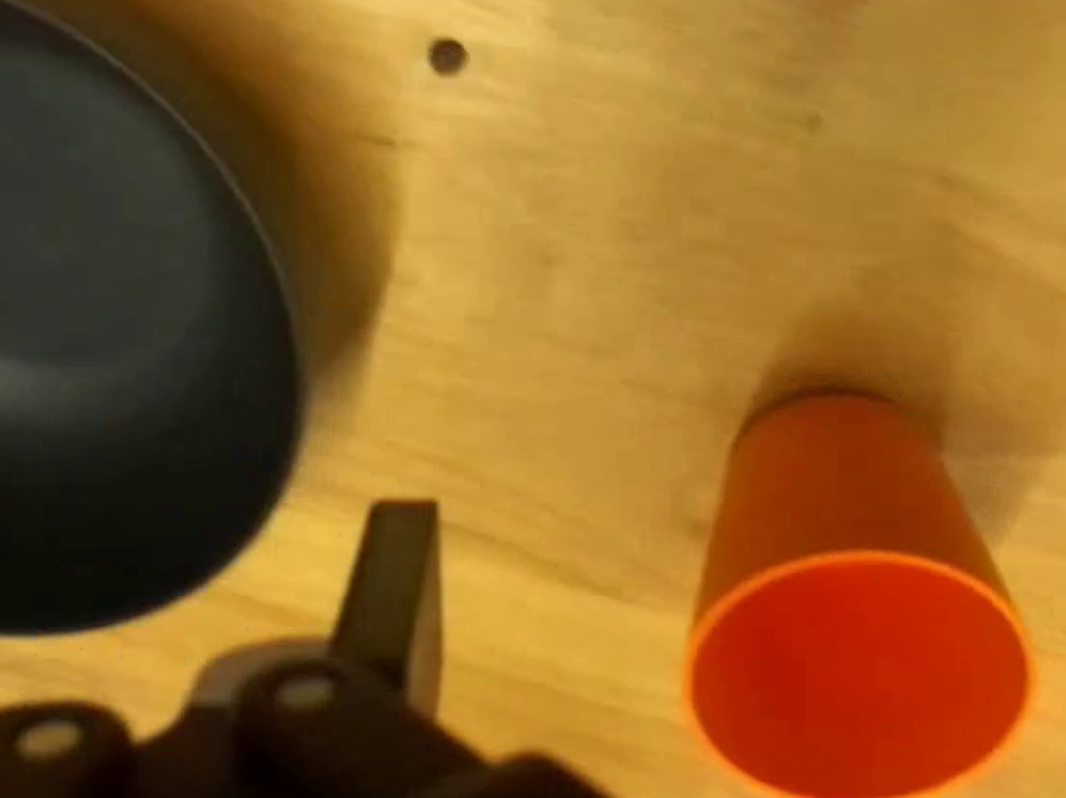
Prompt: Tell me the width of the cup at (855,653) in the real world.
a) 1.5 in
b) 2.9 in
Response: b

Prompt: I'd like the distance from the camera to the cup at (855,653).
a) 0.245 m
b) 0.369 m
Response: b

